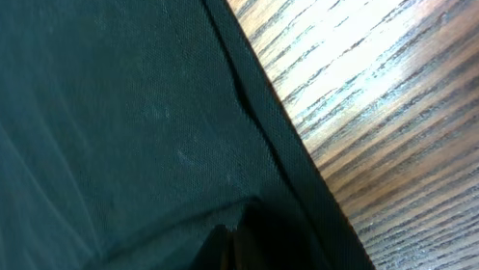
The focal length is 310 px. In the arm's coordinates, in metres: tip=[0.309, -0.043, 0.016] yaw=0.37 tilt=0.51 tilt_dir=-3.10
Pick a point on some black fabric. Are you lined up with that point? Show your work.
Black fabric: at (112, 138)
Spot straight below the gripper: (261, 205)
Error right in the picture ≈ -0.079 m
Error up in the picture ≈ 0.012 m
Picture right, in the arm's axes = (cos(yaw), sin(yaw)) = (cos(0.37), sin(0.37)) = (0.932, 0.362)
Picture up, in the arm's axes = (-sin(yaw), cos(yaw)) = (-0.362, 0.932)
Move = error right × picture right + error up × picture up = -0.079 × (0.932, 0.362) + 0.012 × (-0.362, 0.932) = (-0.078, -0.017) m
Goal = tip + move = (0.309, -0.043) + (-0.078, -0.017) = (0.231, -0.060) m
Distance to move = √((-0.078)² + (-0.017)²) = 0.080 m
Lined up (within 0.02 m)? 0.080 ≥ 0.02, so no
